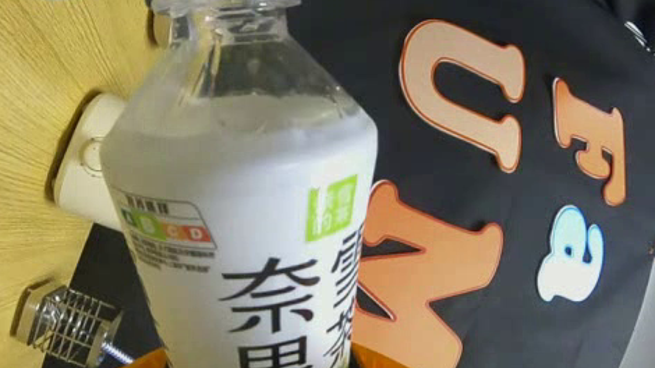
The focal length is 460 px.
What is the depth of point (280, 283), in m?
0.083
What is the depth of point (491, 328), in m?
0.694
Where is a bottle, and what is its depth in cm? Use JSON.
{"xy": [239, 149], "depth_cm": 7.3}
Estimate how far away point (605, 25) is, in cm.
100.7
